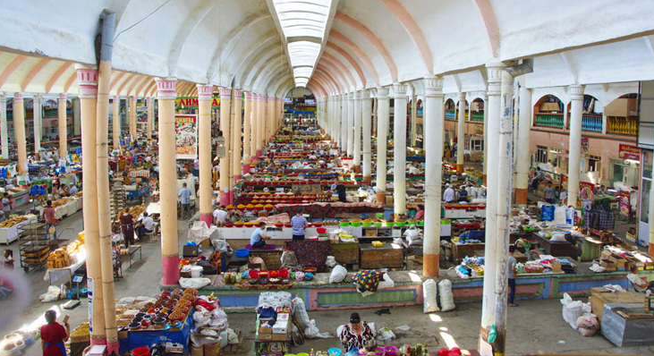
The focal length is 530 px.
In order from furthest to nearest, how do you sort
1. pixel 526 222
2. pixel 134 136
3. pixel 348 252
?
1. pixel 134 136
2. pixel 526 222
3. pixel 348 252

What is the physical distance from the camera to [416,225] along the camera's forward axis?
14.4 metres

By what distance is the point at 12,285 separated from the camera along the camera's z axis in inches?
471

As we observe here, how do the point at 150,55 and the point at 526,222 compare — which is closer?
the point at 150,55

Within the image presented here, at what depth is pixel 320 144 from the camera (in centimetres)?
3909

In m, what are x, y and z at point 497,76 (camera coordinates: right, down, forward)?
(2.55, -1.52, 7.86)

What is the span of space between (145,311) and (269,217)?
623 cm

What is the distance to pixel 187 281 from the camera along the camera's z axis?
10351 millimetres

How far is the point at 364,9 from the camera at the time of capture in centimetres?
1304

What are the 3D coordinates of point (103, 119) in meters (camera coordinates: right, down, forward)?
(-3.07, -0.80, 7.23)

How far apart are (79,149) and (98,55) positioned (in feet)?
101

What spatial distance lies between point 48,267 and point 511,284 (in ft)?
32.3

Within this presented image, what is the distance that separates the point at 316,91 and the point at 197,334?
5532 centimetres

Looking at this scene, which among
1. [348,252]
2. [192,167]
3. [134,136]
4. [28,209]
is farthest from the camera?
[134,136]

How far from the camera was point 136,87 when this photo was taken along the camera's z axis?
40625 millimetres

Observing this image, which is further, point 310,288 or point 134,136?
point 134,136

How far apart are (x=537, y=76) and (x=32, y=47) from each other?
56.6ft

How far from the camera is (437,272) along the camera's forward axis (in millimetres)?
10984

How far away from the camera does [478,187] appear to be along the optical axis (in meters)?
20.4

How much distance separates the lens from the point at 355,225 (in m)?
13.9

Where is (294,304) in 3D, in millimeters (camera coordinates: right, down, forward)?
(-559, 2197, 9133)

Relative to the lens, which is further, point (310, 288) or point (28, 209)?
point (28, 209)

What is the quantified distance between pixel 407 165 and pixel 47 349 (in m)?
19.6
